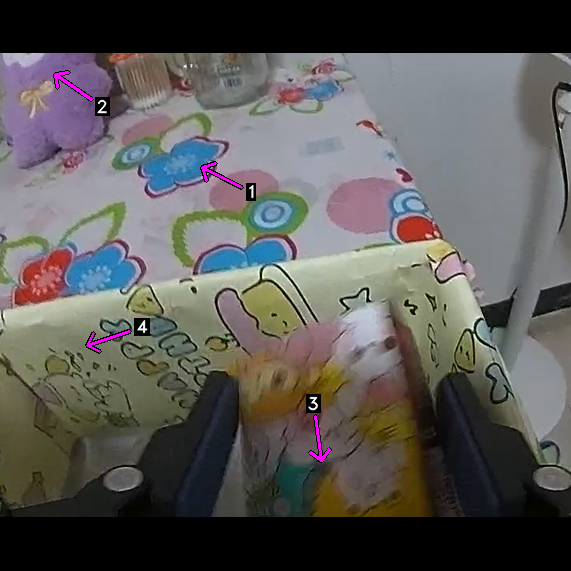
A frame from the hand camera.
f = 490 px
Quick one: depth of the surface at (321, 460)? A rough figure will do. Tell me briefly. The camera is 10cm from the surface at (321, 460).
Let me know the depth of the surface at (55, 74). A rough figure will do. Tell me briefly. 46cm, roughly.
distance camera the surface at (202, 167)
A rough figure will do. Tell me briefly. Somewhere near 41cm.
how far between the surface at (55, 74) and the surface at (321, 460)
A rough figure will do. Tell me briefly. They're about 51cm apart.
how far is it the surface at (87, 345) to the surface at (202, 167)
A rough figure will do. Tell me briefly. Close to 27cm.
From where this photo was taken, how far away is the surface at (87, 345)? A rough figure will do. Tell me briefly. Somewhere near 17cm.
